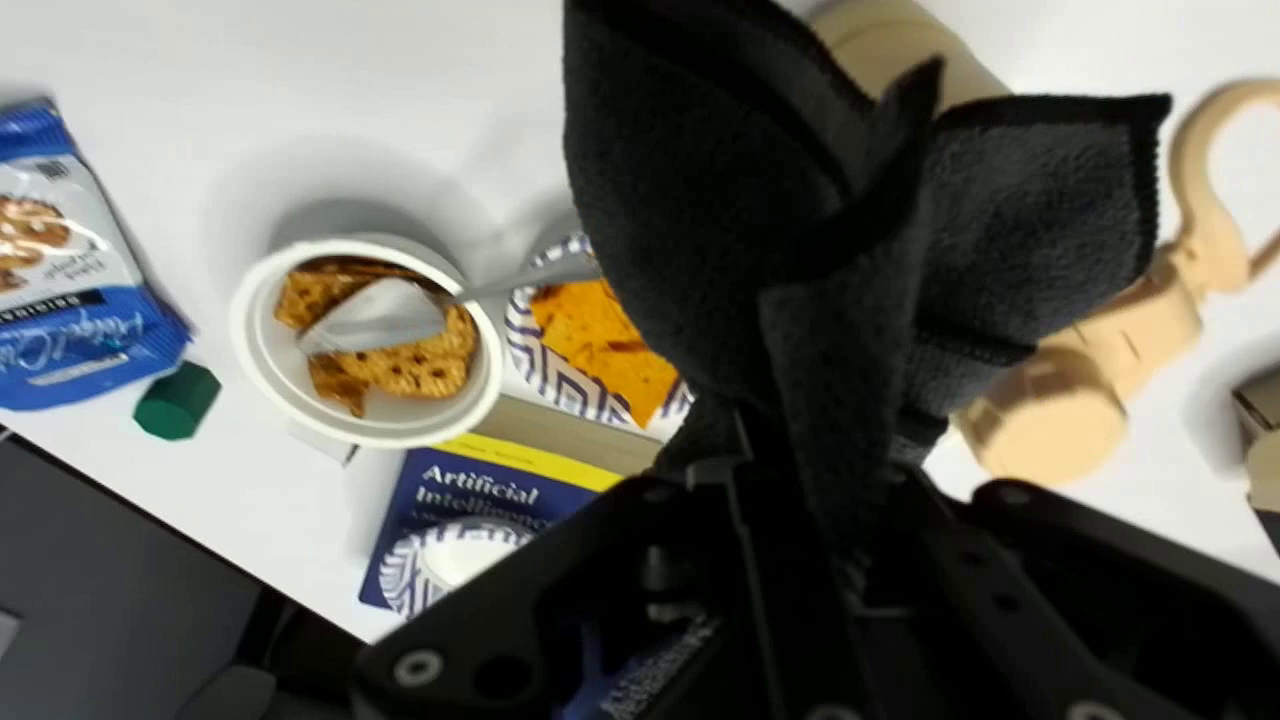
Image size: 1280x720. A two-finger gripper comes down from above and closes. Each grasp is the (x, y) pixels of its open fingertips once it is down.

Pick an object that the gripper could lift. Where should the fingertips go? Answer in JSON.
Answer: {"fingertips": [[386, 521], [433, 548]]}

